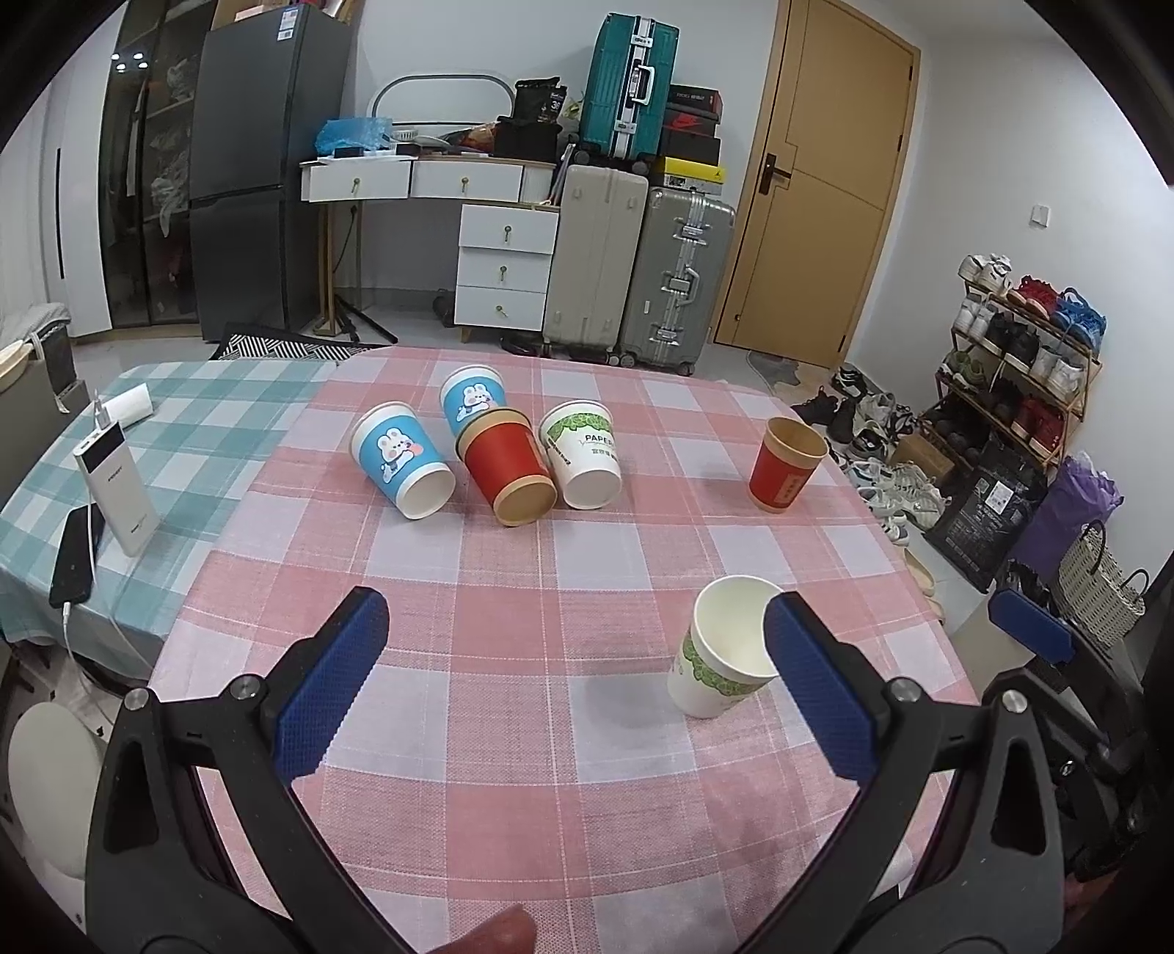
the red cup seen at (503,459) grasp width: 2.4 inches
the white-and-green cup seen at (723,664)-the blue cup seen at (393,448) closer to camera: the white-and-green cup
approx. length of the red cup seen at (503,459): 4.0 inches
